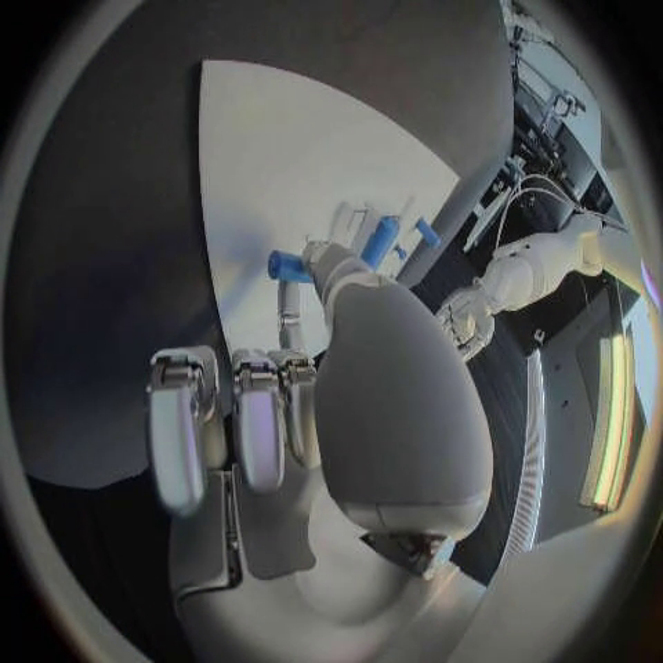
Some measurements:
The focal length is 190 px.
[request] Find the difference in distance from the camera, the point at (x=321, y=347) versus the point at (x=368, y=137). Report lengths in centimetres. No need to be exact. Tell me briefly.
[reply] 30 centimetres.
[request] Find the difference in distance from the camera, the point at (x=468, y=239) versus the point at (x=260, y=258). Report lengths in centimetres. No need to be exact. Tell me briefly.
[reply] 114 centimetres.
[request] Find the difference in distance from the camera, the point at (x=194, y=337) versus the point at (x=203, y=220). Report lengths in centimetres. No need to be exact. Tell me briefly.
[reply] 5 centimetres.
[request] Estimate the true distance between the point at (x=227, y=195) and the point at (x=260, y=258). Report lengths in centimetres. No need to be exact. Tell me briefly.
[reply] Looks like 5 centimetres.
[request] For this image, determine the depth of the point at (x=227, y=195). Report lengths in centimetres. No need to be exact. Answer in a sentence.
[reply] Its depth is about 8 centimetres.
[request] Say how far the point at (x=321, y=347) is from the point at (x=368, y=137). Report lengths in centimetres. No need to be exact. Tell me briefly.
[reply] Around 34 centimetres, point to point.
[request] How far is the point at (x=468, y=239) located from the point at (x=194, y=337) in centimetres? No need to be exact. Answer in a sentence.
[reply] My estimate is 189 centimetres.
